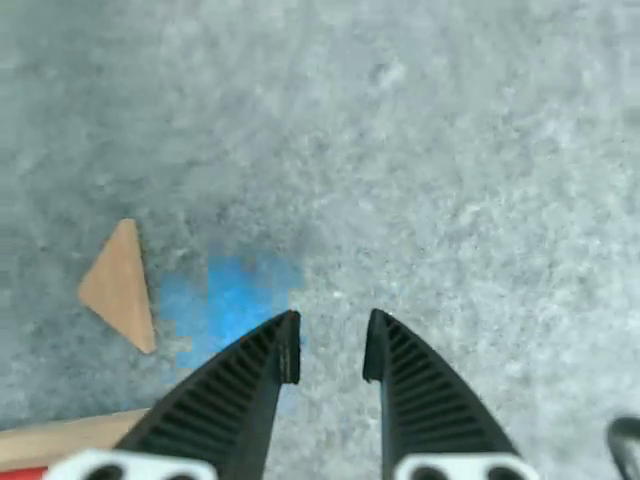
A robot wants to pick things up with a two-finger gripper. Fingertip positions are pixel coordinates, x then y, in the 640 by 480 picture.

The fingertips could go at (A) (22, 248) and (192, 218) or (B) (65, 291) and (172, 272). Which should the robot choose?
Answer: B

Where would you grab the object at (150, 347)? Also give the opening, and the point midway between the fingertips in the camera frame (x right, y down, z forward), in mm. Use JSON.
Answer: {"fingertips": [[64, 295], [176, 280]], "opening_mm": 46, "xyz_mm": [-80, 18, 171]}

